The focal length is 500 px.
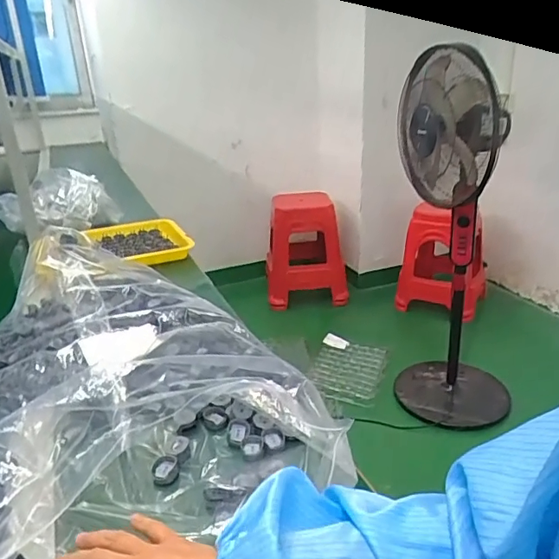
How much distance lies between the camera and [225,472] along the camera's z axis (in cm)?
51.2

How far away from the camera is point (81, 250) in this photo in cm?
78.7

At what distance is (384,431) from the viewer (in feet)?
5.42

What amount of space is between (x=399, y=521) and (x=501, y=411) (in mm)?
1427

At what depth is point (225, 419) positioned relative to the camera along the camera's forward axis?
604 mm

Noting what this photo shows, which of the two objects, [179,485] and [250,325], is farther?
[250,325]

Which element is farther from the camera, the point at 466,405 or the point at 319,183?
the point at 319,183

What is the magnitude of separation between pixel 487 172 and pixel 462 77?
0.885 feet

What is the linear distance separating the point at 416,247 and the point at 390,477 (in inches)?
42.84

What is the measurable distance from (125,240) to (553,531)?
3.514ft

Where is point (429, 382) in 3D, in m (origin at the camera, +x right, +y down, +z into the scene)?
(0.539, 0.368, 1.811)

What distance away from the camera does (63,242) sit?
0.79 metres

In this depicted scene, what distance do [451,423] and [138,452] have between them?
4.338 feet

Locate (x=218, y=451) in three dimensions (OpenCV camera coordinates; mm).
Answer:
(-67, 189, 556)

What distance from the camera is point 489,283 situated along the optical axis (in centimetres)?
252.3

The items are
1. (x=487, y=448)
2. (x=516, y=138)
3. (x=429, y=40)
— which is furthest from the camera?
(x=516, y=138)

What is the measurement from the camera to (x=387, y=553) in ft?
1.18

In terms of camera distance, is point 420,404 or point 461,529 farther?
point 420,404

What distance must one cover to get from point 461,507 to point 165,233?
973mm

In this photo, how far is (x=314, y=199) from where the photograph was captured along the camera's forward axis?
240.2 cm

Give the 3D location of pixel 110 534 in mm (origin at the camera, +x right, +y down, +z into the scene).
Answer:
(-137, 207, 409)

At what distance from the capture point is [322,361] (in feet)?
6.39

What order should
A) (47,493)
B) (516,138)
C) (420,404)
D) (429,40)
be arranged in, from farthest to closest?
(516,138)
(420,404)
(429,40)
(47,493)
